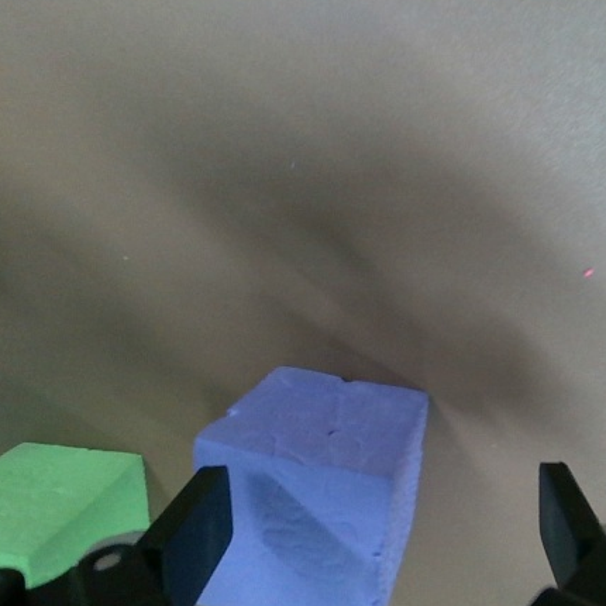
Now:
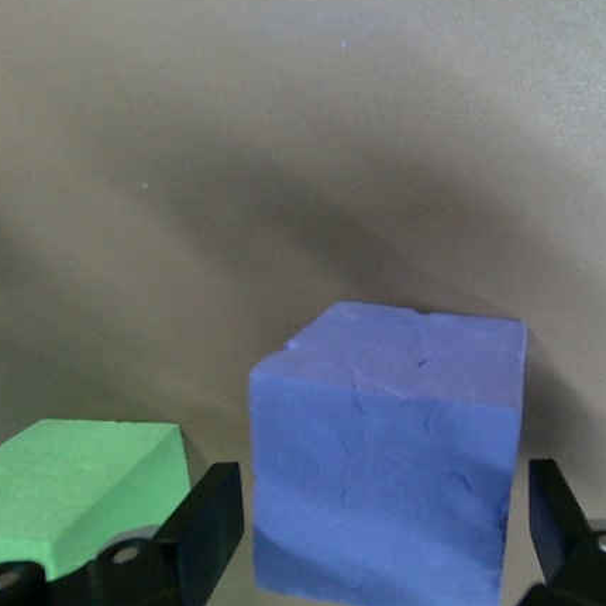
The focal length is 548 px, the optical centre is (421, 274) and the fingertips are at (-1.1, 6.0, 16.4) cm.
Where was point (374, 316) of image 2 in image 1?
[305, 383]
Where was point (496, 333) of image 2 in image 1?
[400, 403]
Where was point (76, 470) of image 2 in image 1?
[51, 492]
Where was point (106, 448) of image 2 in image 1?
[77, 474]
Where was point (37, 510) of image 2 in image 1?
[16, 528]
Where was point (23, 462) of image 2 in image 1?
[5, 483]
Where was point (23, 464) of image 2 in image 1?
[5, 485]
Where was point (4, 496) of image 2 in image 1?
out of view
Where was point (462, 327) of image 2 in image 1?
[375, 396]
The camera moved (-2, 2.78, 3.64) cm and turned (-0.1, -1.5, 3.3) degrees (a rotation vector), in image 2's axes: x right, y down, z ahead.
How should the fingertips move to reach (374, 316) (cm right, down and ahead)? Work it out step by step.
Same point in image 1: (305, 383)
Lens distortion: small
Without the rotation = (305, 383) rotated by (0.1, 1.5, -3.3) degrees = (326, 388)
Disparity in y = 388 - 316 = 72 px
Pixels from centre = 388 - 274 = 114 px
Depth = (focal length × move down - pixels from centre × move ahead) / disparity = (548 × 2.78 - 114 × 3.64) / 72 = (1523.44 - 414.96) / 72 = 1108.48 / 72 = 15.4 cm
Right of the camera = (x - centre x) × depth / focal length = (374 - 421) × 15.4 / 548 = -1.3 cm
Down from the camera = (y - centre y) × depth / focal length = (316 - 274) × 15.4 / 548 = 1.2 cm
From the fingertips = (right, down, depth) - fingertips = (-1.3, 1.2, 15.4) - (-1.1, 6.0, 16.4) = (-0.2, -4.8, -1.0) cm
Between the fingers? no
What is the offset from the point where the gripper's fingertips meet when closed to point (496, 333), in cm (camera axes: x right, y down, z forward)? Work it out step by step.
Same point in image 1: (400, 403)
Lens distortion: small
Without the rotation = (400, 403) rotated by (0.1, 1.5, -3.3) degrees = (422, 403)
Disparity in x = 422 - 496 = -74 px
Pixels from centre = 422 - 421 = 1 px
Depth = (focal length × move right - pixels from centre × move ahead) / disparity = (548 × (-2) - 1 × 3.64) / (-74) = (-1096 - 3.64) / (-74) = -1099.64 / (-74) = 14.9 cm
Right of the camera = (x - centre x) × depth / focal length = (496 - 421) × 14.9 / 548 = 2.0 cm
Down from the camera = (y - centre y) × depth / focal length = (333 - 274) × 14.9 / 548 = 1.6 cm
From the fingertips = (right, down, depth) - fingertips = (2.0, 1.6, 14.9) - (-1.1, 6.0, 16.4) = (3.1, -4.4, -1.5) cm
Between the fingers? no
